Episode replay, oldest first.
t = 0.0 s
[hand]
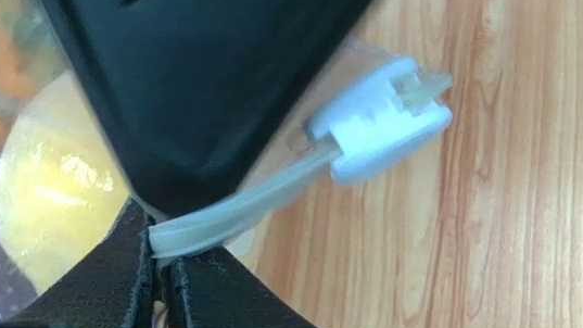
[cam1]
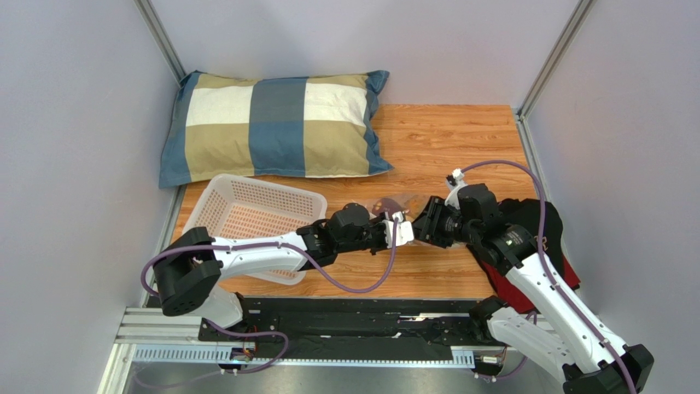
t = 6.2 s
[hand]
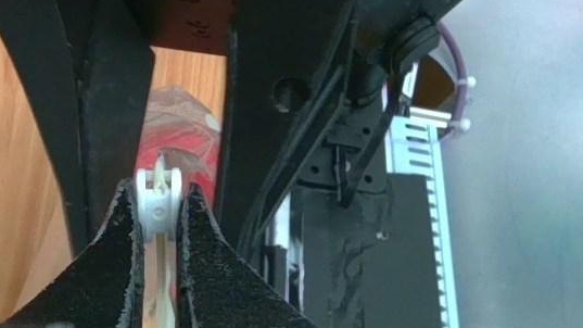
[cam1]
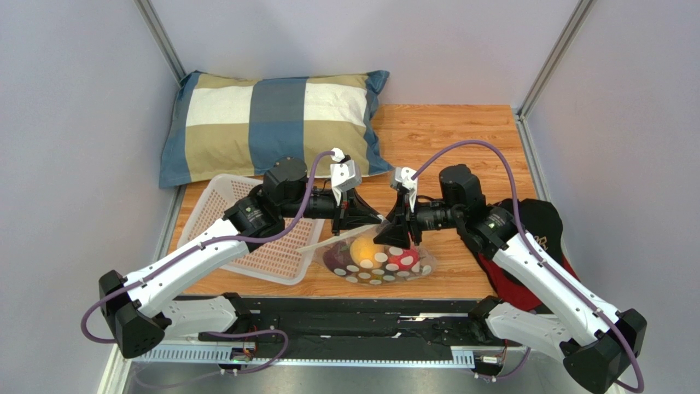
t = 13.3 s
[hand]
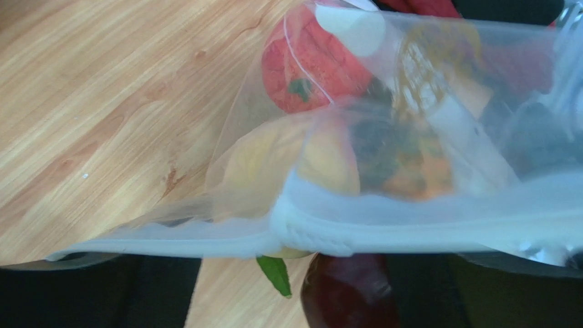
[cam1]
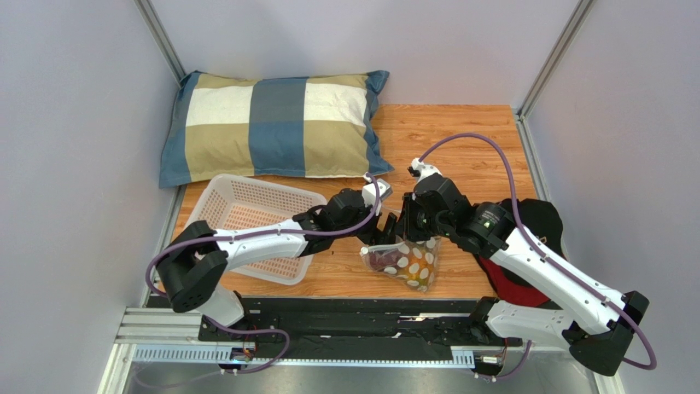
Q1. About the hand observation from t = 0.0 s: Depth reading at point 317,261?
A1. 287 mm

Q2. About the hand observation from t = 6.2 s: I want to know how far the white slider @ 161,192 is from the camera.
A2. 138 mm

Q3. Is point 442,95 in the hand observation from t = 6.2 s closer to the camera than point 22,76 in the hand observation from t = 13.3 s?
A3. Nope

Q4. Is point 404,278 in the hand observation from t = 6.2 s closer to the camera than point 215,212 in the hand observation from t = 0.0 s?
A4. Nope

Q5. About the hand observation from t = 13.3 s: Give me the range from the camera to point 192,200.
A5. 238 mm

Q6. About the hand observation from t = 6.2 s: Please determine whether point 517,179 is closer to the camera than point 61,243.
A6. Nope

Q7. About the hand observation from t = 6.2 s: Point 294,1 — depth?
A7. 129 mm

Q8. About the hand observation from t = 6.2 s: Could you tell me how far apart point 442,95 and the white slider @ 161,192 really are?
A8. 478 mm

